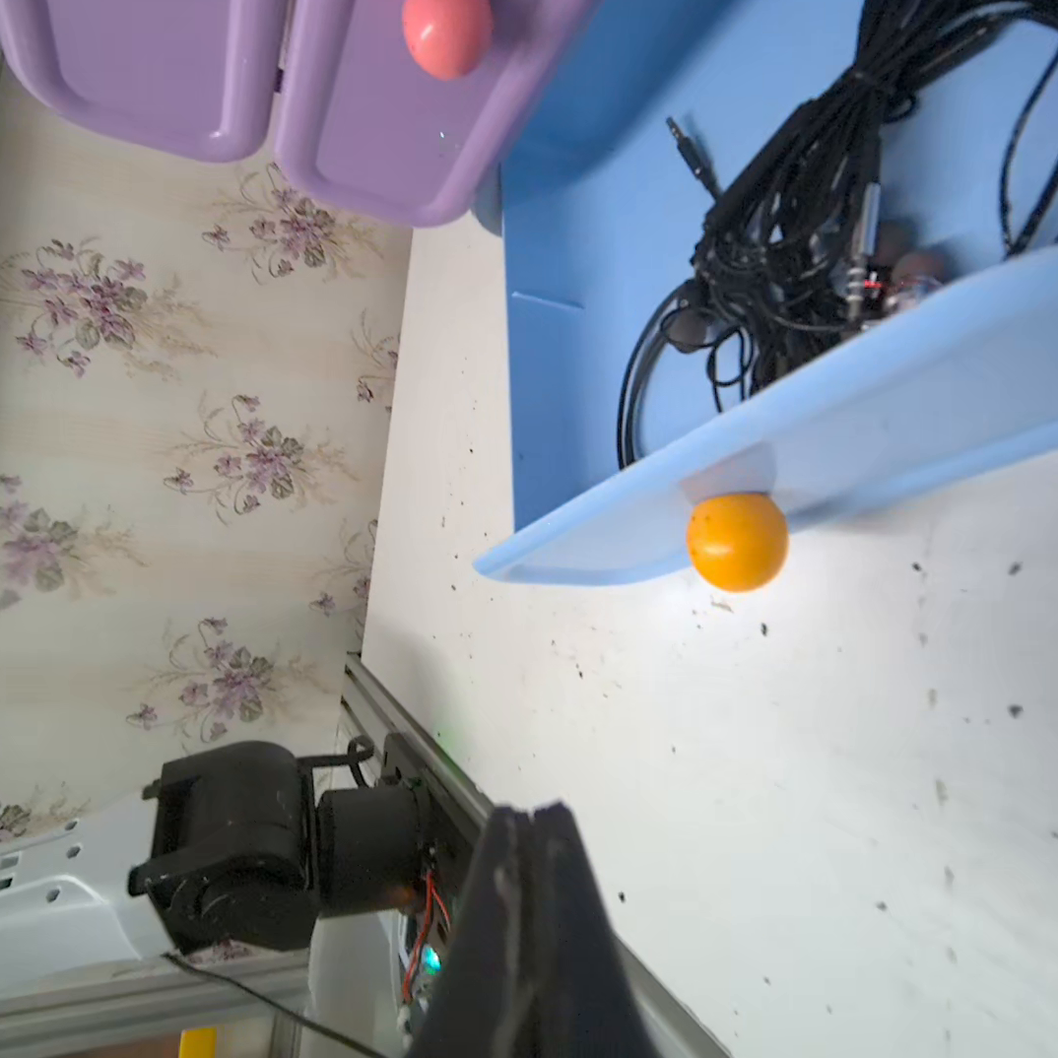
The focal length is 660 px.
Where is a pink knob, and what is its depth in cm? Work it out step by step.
Pixel: (447, 5)
Edges: (406, 43), (488, 2)
Apparent size = sqrt((488 - 406)^2 + (43 - 2)^2) = 92 px
Real size: about 2.3 cm
Distance from the camera = focal length * real size / apparent size = 660 * 2.3 / 92 = 16.5 cm
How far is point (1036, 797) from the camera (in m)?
0.13
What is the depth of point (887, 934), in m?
0.15
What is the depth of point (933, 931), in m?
0.14
